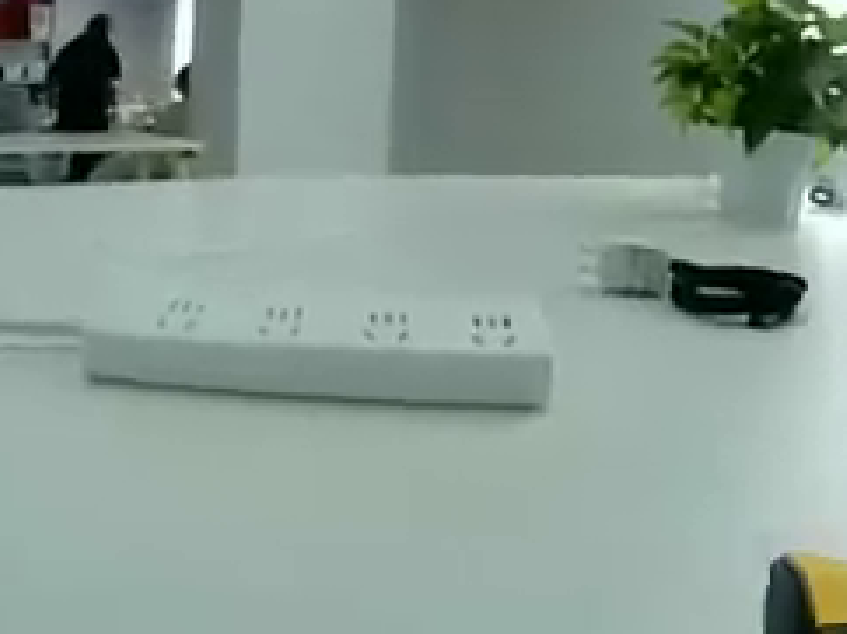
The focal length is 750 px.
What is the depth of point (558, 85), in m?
3.098
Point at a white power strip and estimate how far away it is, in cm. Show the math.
Pixel: (369, 348)
Edges: (85, 335), (550, 355)
Size in pixels = sqrt((550 - 85)**2 + (355 - 335)**2) = 465 px
True size ~ 19.7 cm
Depth = focal length * true size / size in pixels = 750 * 19.7 / 465 = 31.8 cm
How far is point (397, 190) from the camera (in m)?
1.032
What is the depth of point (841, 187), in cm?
116.0
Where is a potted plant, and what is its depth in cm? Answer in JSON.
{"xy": [775, 71], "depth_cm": 88.5}
